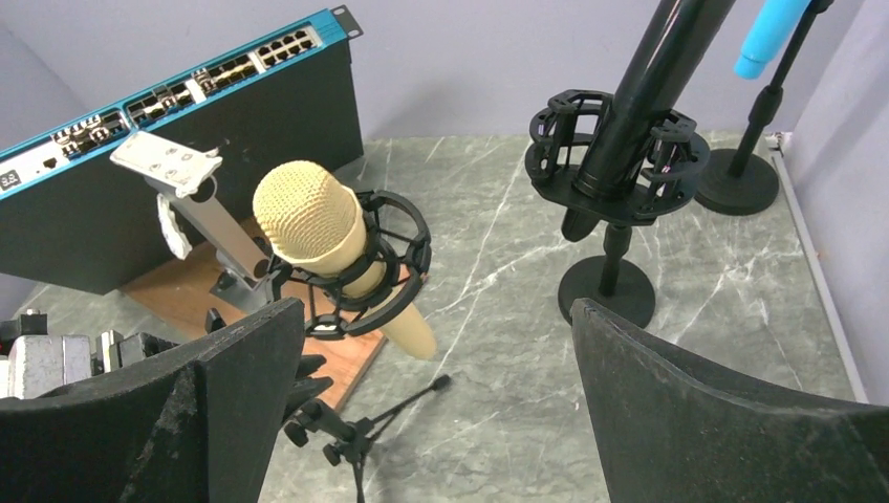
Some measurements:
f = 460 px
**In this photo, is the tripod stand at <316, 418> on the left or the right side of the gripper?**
Left.

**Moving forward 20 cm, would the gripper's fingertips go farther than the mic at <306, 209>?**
Yes.

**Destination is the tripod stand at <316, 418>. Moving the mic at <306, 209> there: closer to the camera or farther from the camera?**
Farther.

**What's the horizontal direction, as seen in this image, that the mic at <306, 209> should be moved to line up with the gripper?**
Right.

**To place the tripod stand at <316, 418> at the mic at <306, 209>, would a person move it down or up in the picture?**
Up.

